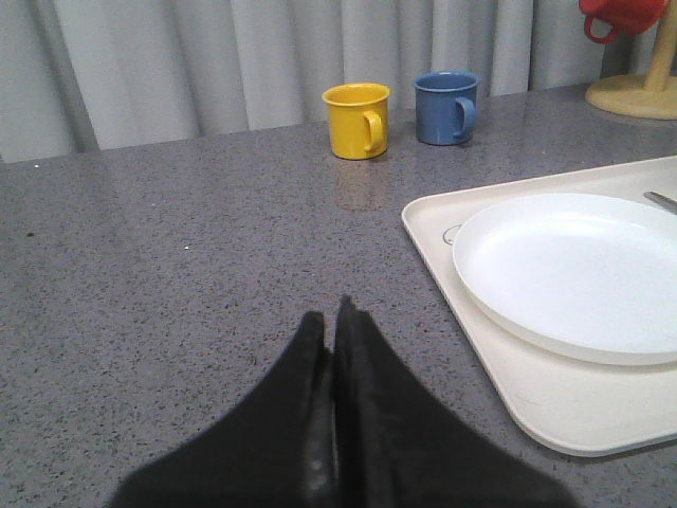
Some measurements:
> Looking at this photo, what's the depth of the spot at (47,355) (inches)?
14.1 in
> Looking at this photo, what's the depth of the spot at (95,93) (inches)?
26.0 in
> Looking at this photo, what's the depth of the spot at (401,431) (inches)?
2.8 in
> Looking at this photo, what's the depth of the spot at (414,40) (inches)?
28.0 in
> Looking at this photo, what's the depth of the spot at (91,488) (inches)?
10.5 in
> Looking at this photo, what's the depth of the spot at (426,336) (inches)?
13.5 in
